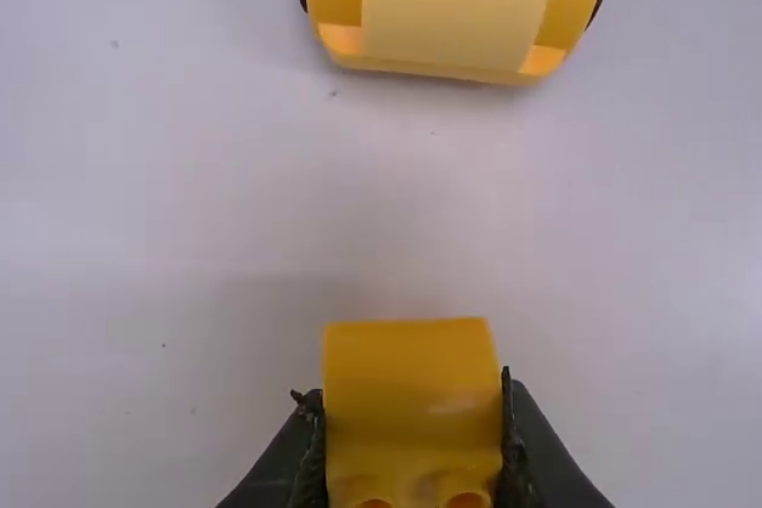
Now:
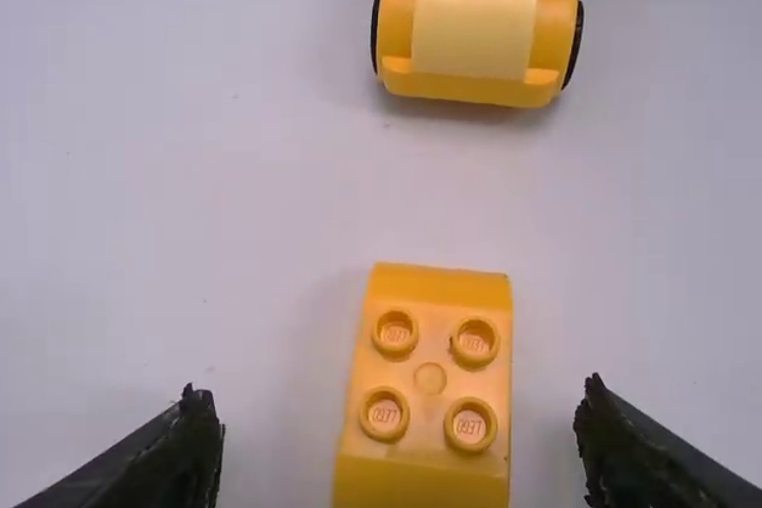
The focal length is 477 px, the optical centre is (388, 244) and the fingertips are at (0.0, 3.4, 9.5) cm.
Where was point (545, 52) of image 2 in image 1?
[557, 23]
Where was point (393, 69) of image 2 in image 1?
[334, 48]
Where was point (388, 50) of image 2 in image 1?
[325, 18]
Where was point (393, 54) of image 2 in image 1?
[333, 22]
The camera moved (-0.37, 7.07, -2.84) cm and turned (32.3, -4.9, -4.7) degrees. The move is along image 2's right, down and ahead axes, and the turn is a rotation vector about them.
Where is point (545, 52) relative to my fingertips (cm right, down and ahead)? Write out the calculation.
In image 1: (557, 23)
Lens distortion: small
Without the rotation = (557, 23) rotated by (-32.3, 4.9, 4.7) degrees = (596, 319)
Parallax in y = 319 − 52 = 267 px
Pixels from centre = 319 − 244 = 75 px
Depth = (focal length × move down − pixels from centre × move ahead) ÷ parallax = (477 × 7.07 − 75 × (-2.84)) ÷ 267 = (3372.39 − (-213)) ÷ 267 = 3585.39 ÷ 267 = 13.4 cm
Right of the camera = (x − centre x) × depth ÷ focal length = (545 − 388) × 13.4 ÷ 477 = 4.4 cm
Down from the camera = (y − centre y) × depth ÷ focal length = (52 − 244) × 13.4 ÷ 477 = -5.4 cm
Offset = (right, down, depth) − fingertips = (4.4, -5.4, 13.4) − (0.0, 3.4, 9.5) = (4.4, -8.8, 3.9) cm
Would closing now pinch that exact spot? no
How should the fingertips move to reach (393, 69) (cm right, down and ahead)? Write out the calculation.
In image 1: (334, 48)
Lens distortion: small
Without the rotation = (334, 48) rotated by (-32.3, 4.9, 4.7) degrees = (382, 326)
Parallax in y = 326 − 69 = 257 px
Pixels from centre = 326 − 244 = 82 px
Depth = (focal length × move down − pixels from centre × move ahead) ÷ parallax = (477 × 7.07 − 82 × (-2.84)) ÷ 257 = (3372.39 − (-232.88)) ÷ 257 = 3605.27 ÷ 257 = 14.0 cm
Right of the camera = (x − centre x) × depth ÷ focal length = (393 − 388) × 14.0 ÷ 477 = 0.1 cm
Down from the camera = (y − centre y) × depth ÷ focal length = (69 − 244) × 14.0 ÷ 477 = -5.1 cm
Offset = (right, down, depth) − fingertips = (0.1, -5.1, 14.0) − (0.0, 3.4, 9.5) = (0.1, -8.5, 4.5) cm
Would closing now pinch that exact spot? no
